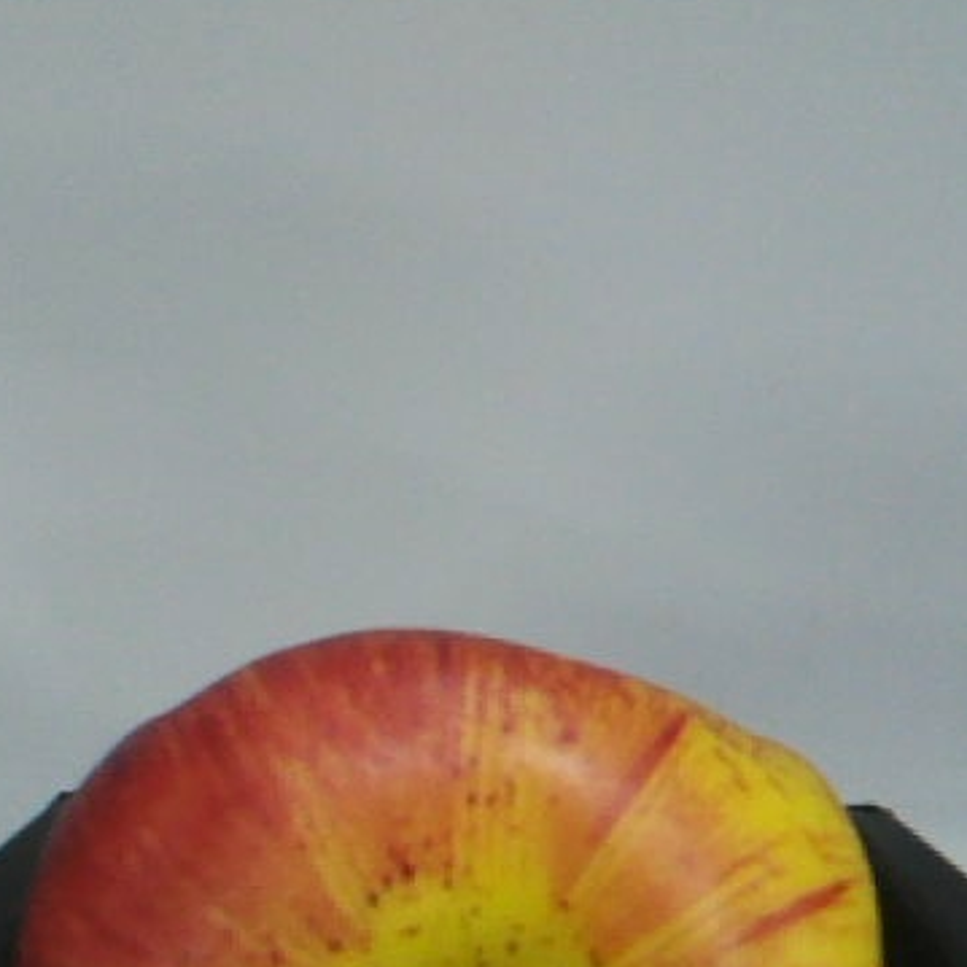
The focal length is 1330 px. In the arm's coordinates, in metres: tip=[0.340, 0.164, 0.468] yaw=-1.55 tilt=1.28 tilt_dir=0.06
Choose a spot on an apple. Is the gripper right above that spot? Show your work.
Apple: at (453, 954)
Where the gripper would land: (474, 896)
Error right in the image ~ 0.002 m
Error up in the image ~ -0.024 m
Image right, in the arm's axes = (cos(yaw), sin(yaw)) = (cos(-1.55), sin(-1.55)) = (0.021, -1.000)
Image up, in the arm's axes = (-sin(yaw), cos(yaw)) = (1.000, 0.021)
Move = error right * image right + error up * image up = 0.002 * (0.021, -1.000) + (-0.024) * (1.000, 0.021) = (-0.024, -0.003) m
New position = tip + move = (0.340, 0.164) + (-0.024, -0.003) = (0.316, 0.161) m
Length of the move = sqrt((-0.024)**2 + (-0.003)**2) = 0.024 m
Lined up (within 0.02 m)? 0.024 >= 0.02, so no
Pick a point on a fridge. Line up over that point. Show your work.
Fridge: at (483, 311)
Where the gripper would land: (474, 896)
Error right in the image ~ 0.001 m
Error up in the image ~ 0.117 m
Image right, in the arm's axes = (cos(yaw), sin(yaw)) = (cos(-1.55), sin(-1.55)) = (0.021, -1.000)
Image up, in the arm's axes = (-sin(yaw), cos(yaw)) = (1.000, 0.021)
Move = error right * image right + error up * image up = 0.001 * (0.021, -1.000) + 0.117 * (1.000, 0.021) = (0.117, 0.001) m
New position = tip + move = (0.340, 0.164) + (0.117, 0.001) = (0.457, 0.165) m
Length of the move = sqrt(0.117**2 + 0.001**2) = 0.117 m
Lined up already (within 0.02 m)? 0.117 >= 0.02, so no
